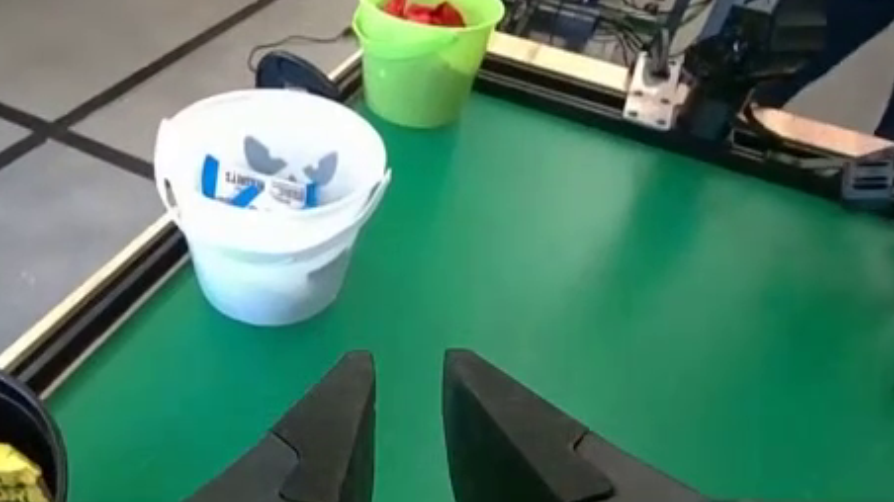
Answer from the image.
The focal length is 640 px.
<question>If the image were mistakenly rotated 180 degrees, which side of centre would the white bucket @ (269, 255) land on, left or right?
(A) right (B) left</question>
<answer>(A) right</answer>
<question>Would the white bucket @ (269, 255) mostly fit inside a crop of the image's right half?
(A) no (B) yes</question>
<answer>(A) no</answer>
